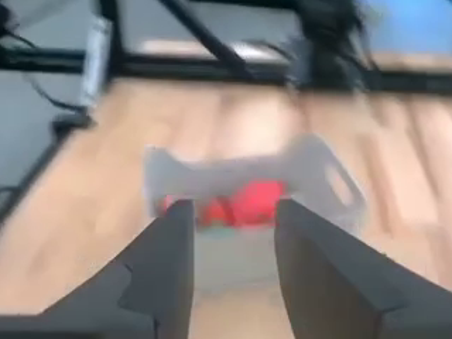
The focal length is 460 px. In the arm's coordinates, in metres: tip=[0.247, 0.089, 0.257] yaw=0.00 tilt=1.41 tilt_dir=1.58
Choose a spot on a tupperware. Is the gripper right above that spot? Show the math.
Tupperware: pixel (315, 178)
Where the gripper would land: below the picture
Offset right in the picture ~ 0.106 m
Offset up in the picture ~ 0.319 m
Picture right, in the arm's axes = (cos(yaw), sin(yaw)) = (cos(0.00), sin(0.00)) = (1.000, 0.000)
Picture up, in the arm's axes = (-sin(yaw), cos(yaw)) = (0.000, 1.000)
Move = offset right * picture right + offset up * picture up = 0.106 * (1.000, 0.000) + 0.319 * (0.000, 1.000) = (0.106, 0.319) m
New position = tip + move = (0.247, 0.089) + (0.106, 0.319) = (0.353, 0.408) m
Length of the move = sqrt(0.106**2 + 0.319**2) = 0.336 m
Lined up (within 0.02 m)? 0.336 >= 0.02, so no
